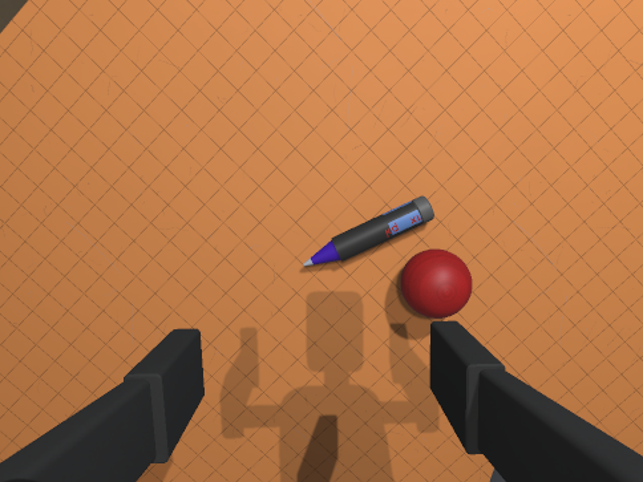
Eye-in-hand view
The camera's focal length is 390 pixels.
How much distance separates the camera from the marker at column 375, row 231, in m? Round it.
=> 0.24m
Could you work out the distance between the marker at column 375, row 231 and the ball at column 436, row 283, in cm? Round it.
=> 5cm
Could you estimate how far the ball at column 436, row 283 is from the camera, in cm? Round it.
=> 22cm
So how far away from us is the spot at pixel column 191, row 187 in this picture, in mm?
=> 252mm
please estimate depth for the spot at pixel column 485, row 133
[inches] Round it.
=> 10in
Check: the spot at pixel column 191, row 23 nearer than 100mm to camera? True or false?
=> False
